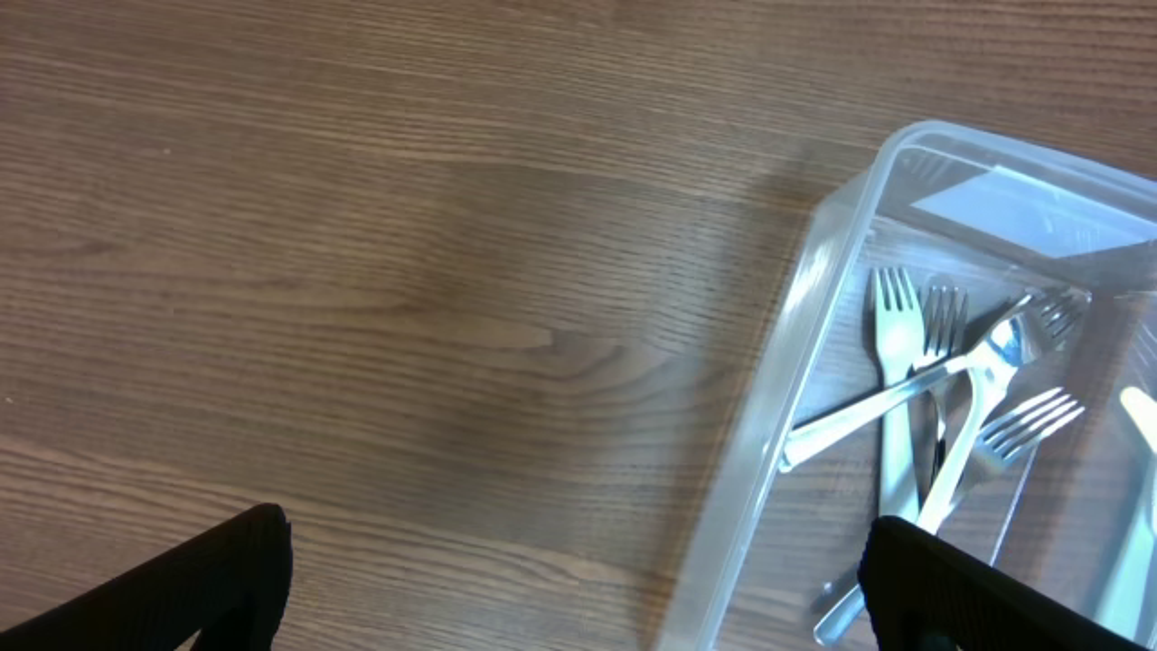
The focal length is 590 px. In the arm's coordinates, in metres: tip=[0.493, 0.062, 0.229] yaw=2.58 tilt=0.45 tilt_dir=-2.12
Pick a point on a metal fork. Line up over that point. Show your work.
Metal fork: at (1009, 436)
Where the gripper would land: (581, 386)
Error right in the image: about 0.239 m
Error up in the image: about -0.025 m
Image right, in the arm's axes = (cos(yaw), sin(yaw)) = (cos(2.58), sin(2.58)) = (-0.846, 0.533)
Image up, in the arm's axes = (-sin(yaw), cos(yaw)) = (-0.533, -0.846)
Move = error right * image right + error up * image up = 0.239 * (-0.846, 0.533) + (-0.025) * (-0.533, -0.846) = (-0.189, 0.149) m
Goal = tip + move = (0.493, 0.062) + (-0.189, 0.149) = (0.304, 0.211) m
Length of the move = sqrt((-0.189)^2 + 0.149^2) = 0.241 m
Lined up already (within 0.02 m)? 0.241 >= 0.02, so no
